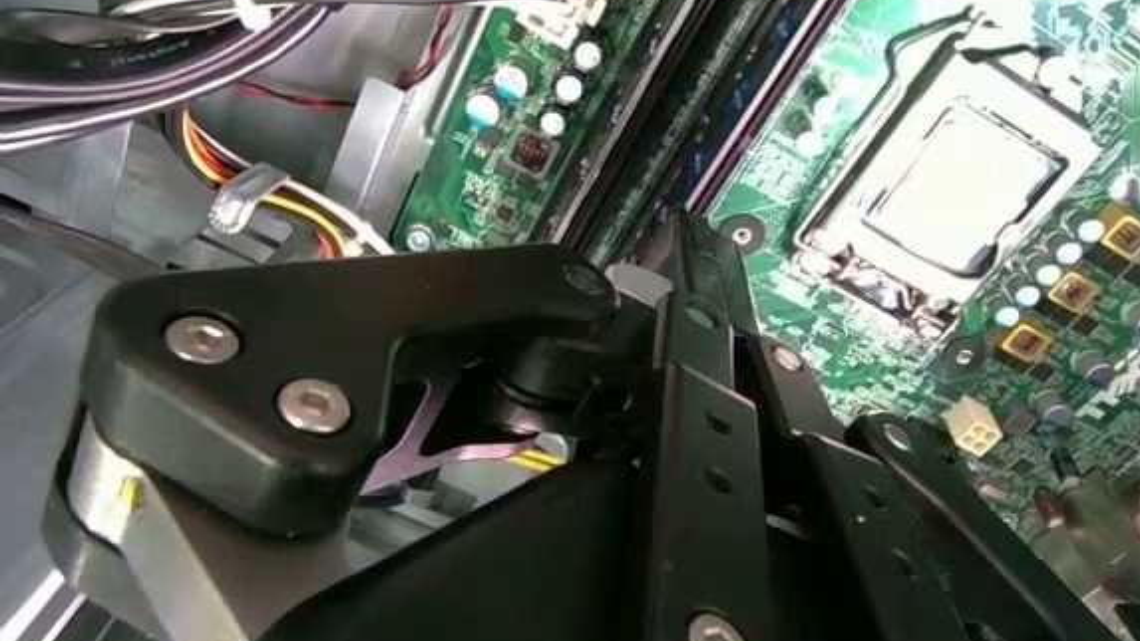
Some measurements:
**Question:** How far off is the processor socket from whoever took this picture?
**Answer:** 18.8 cm

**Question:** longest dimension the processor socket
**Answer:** 7.3 cm

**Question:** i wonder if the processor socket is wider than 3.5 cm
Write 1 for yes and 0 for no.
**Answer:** 1

